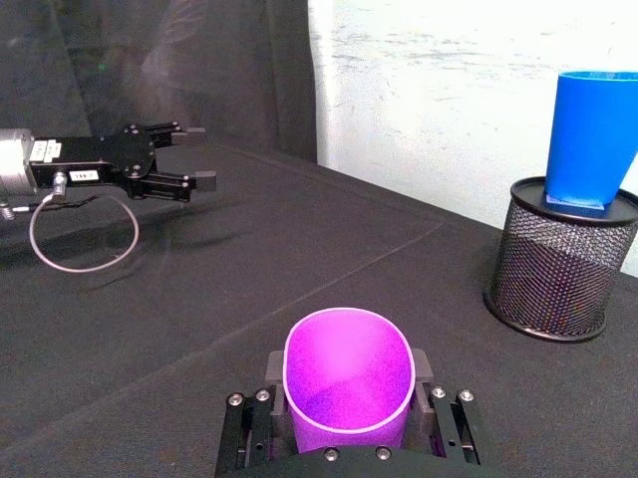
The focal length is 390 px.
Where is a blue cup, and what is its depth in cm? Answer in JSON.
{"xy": [594, 129], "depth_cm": 24.3}
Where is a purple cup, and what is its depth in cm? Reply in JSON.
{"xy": [349, 362], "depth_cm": 17.3}
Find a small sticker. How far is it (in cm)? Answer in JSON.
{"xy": [78, 176], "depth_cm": 33.8}
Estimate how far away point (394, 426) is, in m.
0.136
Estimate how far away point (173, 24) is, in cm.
74.2
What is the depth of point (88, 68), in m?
0.683
